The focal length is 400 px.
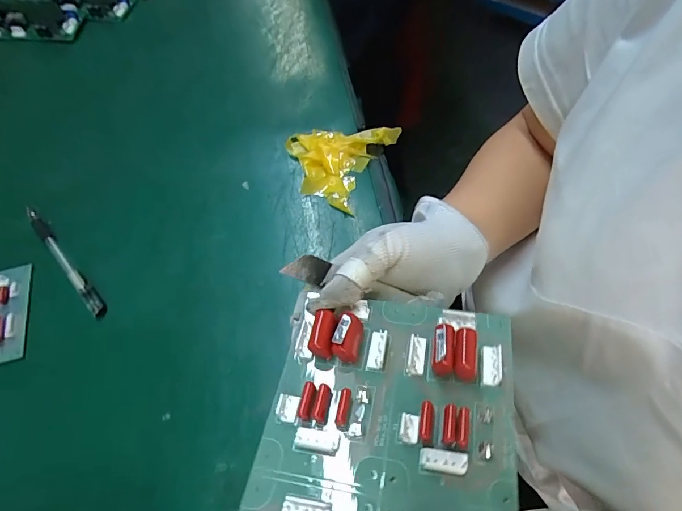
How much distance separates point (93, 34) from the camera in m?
0.60

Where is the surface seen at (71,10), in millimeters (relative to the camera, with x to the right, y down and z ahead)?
(-382, -351, 616)

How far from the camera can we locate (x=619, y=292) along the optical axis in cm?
18.3

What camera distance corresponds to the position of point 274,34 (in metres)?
0.58

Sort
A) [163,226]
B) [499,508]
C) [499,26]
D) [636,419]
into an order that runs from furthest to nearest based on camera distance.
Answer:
[499,26] > [163,226] > [636,419] > [499,508]

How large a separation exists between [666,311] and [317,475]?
0.17 metres

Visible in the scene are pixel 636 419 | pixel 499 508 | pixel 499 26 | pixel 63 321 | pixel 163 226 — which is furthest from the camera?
pixel 499 26

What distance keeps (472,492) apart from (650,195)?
0.509ft

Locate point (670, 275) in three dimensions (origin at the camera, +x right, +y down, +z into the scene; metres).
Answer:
(0.144, 0.009, 0.164)

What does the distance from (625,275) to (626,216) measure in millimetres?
28

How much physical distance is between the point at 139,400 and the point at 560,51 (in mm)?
434

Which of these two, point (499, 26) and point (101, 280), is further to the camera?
point (499, 26)

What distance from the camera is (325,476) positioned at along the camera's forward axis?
0.598ft

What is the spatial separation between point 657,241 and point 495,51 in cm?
128.5

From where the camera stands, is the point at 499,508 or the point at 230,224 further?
the point at 230,224

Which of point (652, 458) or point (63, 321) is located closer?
point (652, 458)

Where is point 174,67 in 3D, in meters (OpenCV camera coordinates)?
(-0.230, -0.264, 0.590)

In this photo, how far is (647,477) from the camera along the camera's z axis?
0.18 meters

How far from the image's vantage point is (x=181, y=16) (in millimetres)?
605

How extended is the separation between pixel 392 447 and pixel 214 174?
37.6cm

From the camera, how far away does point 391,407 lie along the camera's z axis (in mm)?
196

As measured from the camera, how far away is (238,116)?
608 millimetres

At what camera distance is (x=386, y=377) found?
0.21 metres
